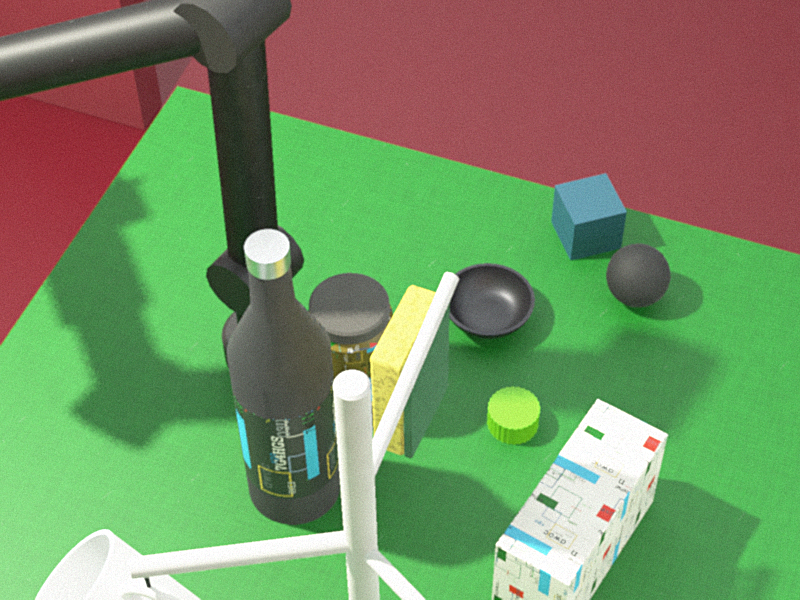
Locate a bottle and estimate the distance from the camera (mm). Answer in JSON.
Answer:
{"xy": [283, 392], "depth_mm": 1112}

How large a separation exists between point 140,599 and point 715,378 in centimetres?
55.2

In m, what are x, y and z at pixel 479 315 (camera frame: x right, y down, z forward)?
(0.071, 0.014, 1.383)

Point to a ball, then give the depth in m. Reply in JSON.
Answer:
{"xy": [638, 275], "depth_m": 1.351}

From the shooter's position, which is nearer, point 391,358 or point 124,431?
point 391,358

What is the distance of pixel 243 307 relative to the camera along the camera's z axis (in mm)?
1263

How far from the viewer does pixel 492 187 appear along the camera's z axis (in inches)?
58.48

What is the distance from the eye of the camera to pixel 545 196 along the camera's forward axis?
147.7cm

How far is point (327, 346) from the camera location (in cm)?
112.9

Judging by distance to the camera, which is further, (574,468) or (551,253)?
(551,253)

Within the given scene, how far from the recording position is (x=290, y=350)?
1098mm

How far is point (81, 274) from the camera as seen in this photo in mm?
1423

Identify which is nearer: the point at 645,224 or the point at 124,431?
the point at 124,431

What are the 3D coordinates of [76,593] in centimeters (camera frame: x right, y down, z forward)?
(-23.1, 21.0, 111.2)

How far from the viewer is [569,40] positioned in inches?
110.14

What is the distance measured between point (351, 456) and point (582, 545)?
0.911ft

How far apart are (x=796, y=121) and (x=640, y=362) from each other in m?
1.44

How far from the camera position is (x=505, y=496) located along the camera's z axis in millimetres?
1271

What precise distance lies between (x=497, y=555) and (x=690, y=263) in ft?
1.34
